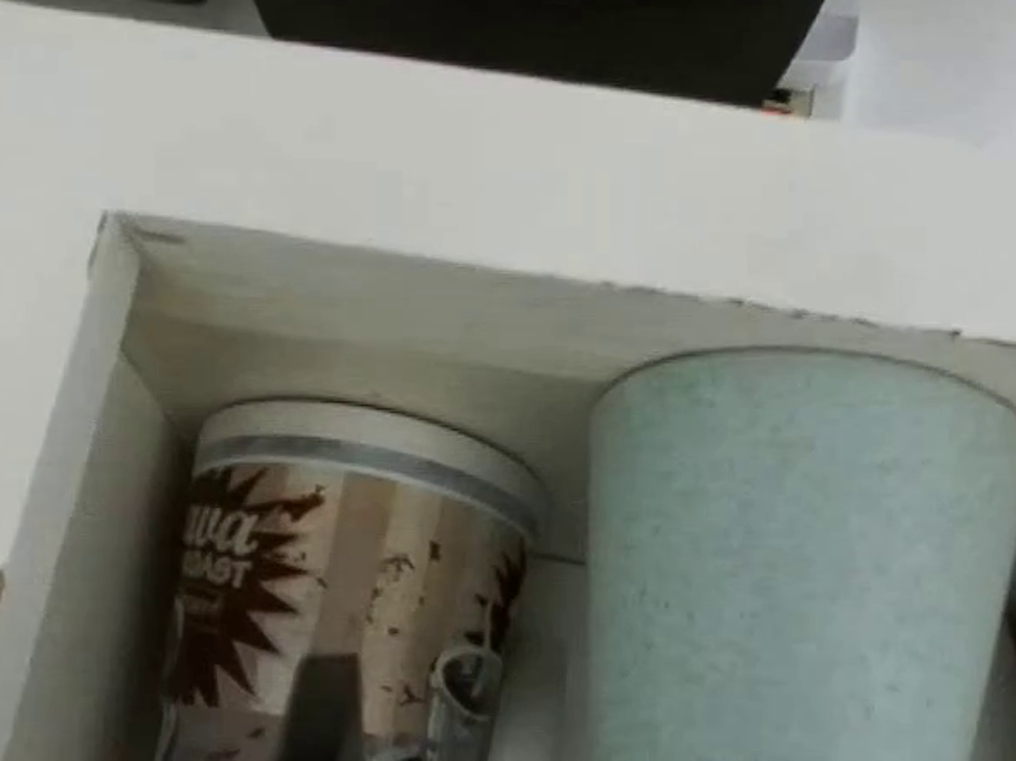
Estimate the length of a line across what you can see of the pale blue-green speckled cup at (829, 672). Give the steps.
Real size ≈ 7.2 cm
Endpoints: (588, 667), (986, 676)
Apparent size = sqrt((986 - 588)^2 + (676 - 667)^2) = 398 px
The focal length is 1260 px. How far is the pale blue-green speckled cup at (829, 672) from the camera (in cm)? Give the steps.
Depth = focal length * real size / apparent size = 1260 * 7.2 / 398 = 22.8 cm
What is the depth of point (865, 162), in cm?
21.2
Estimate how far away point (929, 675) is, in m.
0.223
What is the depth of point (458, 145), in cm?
21.5
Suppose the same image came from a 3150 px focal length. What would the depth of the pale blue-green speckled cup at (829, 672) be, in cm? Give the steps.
Depth = focal length * real size / apparent size = 3150 * 7.2 / 398 = 57.0 cm
